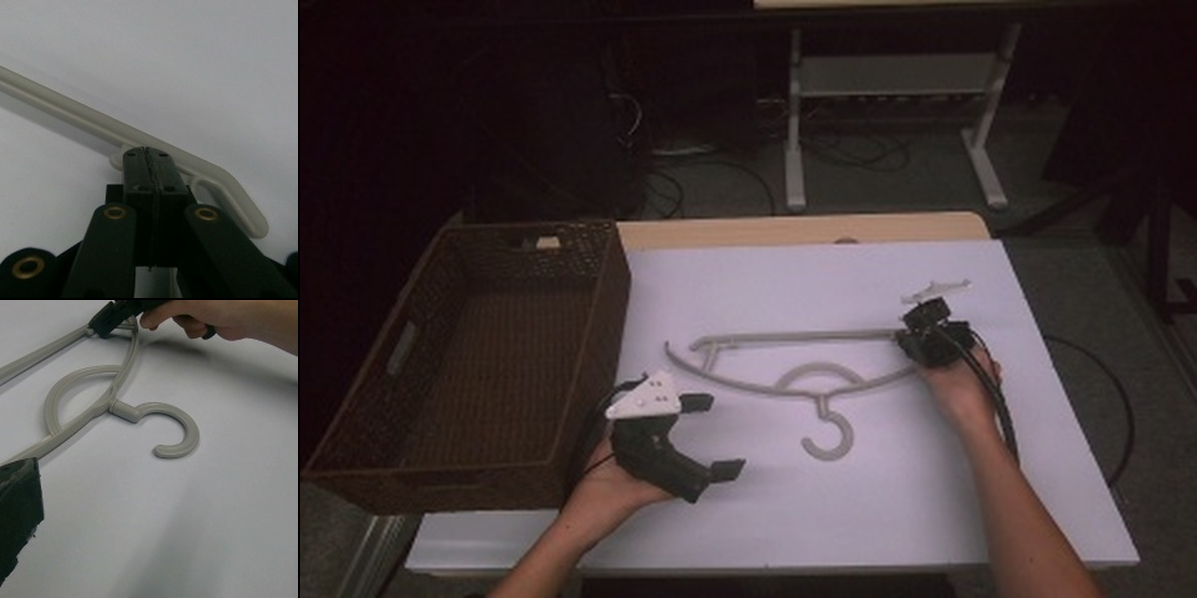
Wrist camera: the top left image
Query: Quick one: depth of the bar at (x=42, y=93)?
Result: Around 12.8 centimetres.
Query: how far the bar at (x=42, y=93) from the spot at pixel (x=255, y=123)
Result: Around 10.7 centimetres.
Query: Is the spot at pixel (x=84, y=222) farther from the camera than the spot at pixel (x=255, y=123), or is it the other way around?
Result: The spot at pixel (x=255, y=123).
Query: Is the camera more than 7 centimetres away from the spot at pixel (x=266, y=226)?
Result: Yep.
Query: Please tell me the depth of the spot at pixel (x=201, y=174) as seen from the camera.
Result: Around 10.5 centimetres.
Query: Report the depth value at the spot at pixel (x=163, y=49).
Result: Around 15.4 centimetres.
